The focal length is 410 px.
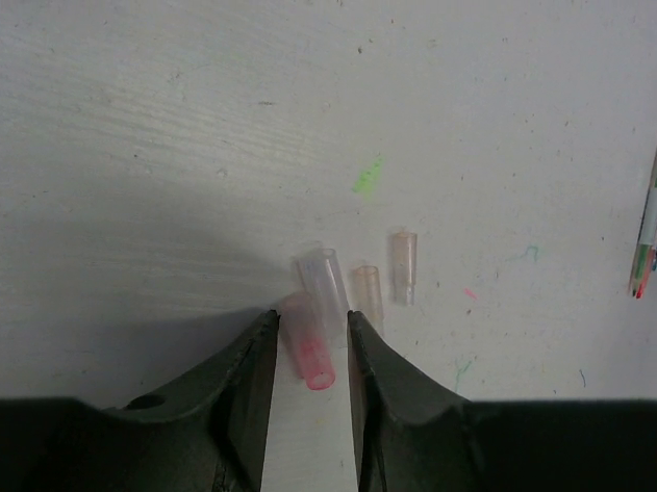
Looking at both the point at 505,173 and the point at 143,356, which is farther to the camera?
the point at 505,173

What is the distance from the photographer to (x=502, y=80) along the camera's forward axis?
0.674ft

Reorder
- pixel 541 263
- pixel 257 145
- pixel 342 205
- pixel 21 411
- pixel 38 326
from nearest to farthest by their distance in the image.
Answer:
pixel 21 411 < pixel 38 326 < pixel 257 145 < pixel 342 205 < pixel 541 263

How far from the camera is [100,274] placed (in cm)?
11.9

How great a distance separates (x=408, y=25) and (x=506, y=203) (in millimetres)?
110

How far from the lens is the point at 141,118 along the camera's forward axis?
0.12m

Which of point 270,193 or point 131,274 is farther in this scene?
point 270,193

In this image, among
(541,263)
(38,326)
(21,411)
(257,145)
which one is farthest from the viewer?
(541,263)

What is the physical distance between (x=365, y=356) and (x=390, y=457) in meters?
0.05

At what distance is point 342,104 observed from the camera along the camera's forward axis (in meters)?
0.15

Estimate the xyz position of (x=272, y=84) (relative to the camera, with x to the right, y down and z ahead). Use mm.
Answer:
(-19, -55, 138)

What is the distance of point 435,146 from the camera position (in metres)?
0.19

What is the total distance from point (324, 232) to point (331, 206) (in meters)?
0.01

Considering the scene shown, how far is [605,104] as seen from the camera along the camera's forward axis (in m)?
0.27

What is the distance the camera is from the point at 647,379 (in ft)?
1.35

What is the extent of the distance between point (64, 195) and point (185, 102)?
43 mm

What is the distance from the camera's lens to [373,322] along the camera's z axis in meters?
0.18

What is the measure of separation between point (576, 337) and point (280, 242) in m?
0.27

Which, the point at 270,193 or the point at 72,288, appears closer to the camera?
the point at 72,288

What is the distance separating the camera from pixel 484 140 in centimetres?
20.5

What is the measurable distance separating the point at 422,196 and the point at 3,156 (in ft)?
0.49

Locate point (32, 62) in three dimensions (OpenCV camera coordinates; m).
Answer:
(-0.074, -0.046, 0.103)

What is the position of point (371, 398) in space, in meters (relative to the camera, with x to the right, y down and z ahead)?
(0.008, 0.029, 0.076)
